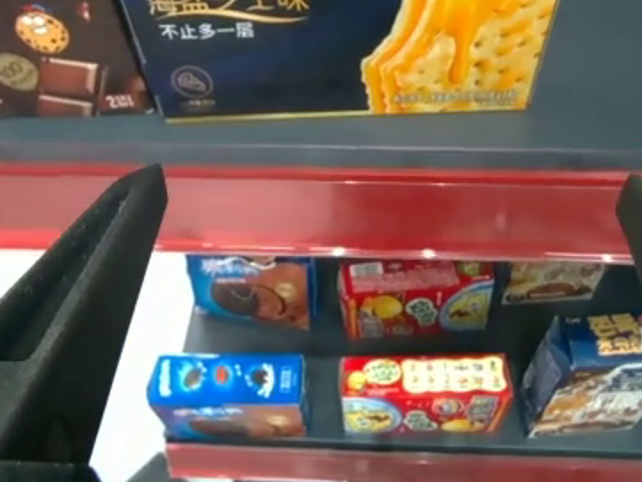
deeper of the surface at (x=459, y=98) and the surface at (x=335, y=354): the surface at (x=335, y=354)
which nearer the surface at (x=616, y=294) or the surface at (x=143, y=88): the surface at (x=143, y=88)
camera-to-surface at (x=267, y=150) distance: 251 millimetres
